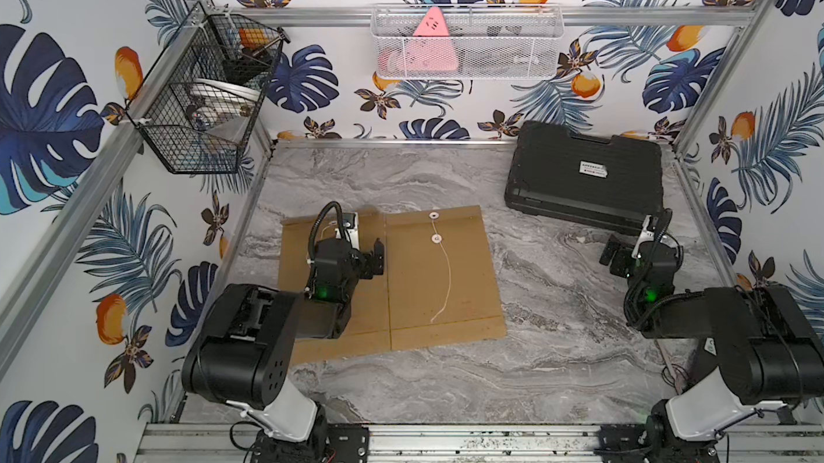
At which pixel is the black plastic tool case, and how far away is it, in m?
(618, 181), 1.072 m
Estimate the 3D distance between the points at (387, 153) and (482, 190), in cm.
29.4
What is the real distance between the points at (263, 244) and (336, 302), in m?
0.382
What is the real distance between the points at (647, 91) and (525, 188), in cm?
43.9
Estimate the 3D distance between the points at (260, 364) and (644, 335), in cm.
59.5
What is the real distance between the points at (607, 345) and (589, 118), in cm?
62.3
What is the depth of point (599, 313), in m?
0.927
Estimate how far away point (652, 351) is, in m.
0.876
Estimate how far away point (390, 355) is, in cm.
86.9
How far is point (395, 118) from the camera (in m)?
1.219
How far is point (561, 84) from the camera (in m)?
1.124
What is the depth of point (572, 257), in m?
1.014
